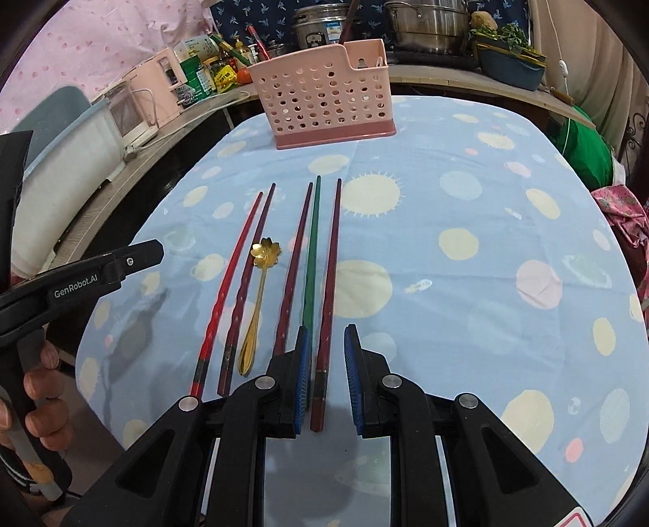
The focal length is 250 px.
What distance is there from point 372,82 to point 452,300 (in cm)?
28.1

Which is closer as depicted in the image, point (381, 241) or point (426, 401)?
point (426, 401)

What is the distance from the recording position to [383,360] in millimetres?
92

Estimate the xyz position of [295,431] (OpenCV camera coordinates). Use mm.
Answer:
(-9, 49, 66)

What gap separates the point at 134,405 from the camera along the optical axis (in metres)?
0.157

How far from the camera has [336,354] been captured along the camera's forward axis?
15.8 centimetres

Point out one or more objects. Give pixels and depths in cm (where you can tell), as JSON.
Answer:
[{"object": "rice cooker", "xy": [320, 28]}, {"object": "pink perforated utensil holder", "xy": [324, 101], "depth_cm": 28.0}, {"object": "gold flower-bowled spoon", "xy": [266, 251], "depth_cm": 21.4}]

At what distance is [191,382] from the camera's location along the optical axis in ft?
0.539

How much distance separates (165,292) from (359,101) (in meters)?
0.333

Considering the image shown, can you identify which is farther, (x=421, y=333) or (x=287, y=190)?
(x=287, y=190)

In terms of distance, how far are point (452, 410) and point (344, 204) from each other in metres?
0.210

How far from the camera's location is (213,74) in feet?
2.362

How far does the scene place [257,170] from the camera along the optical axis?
0.325 metres

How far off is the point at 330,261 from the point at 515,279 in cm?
15.1

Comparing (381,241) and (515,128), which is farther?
(515,128)

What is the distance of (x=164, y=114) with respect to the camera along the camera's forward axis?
1.730ft

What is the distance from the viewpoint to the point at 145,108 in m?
0.472

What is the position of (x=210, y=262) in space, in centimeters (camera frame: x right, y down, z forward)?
(-11.7, -1.0, 23.5)
